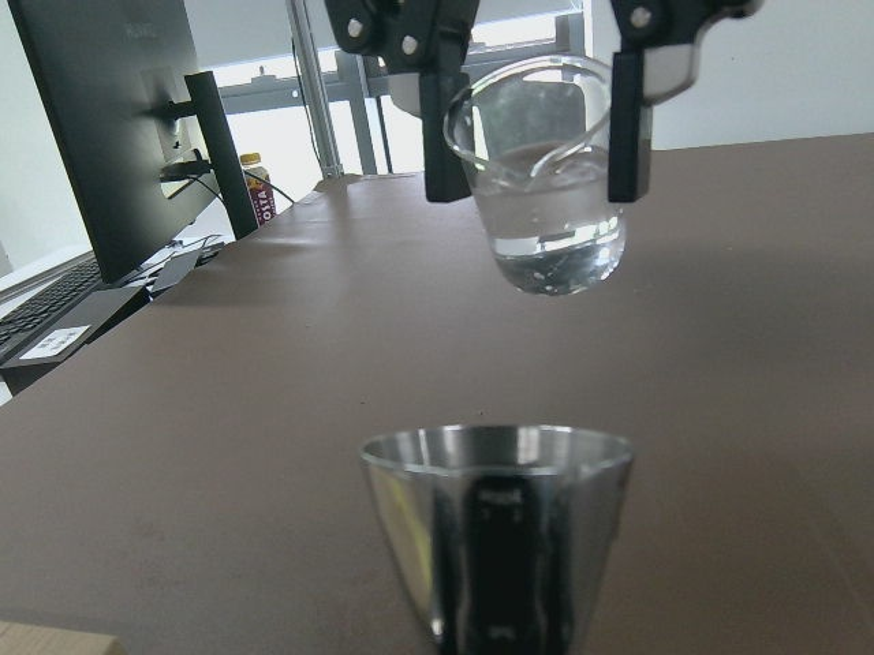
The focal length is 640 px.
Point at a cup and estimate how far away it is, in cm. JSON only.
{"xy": [526, 130], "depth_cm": 17.8}
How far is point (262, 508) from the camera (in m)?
0.395
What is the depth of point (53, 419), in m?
0.534
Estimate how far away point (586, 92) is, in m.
0.172
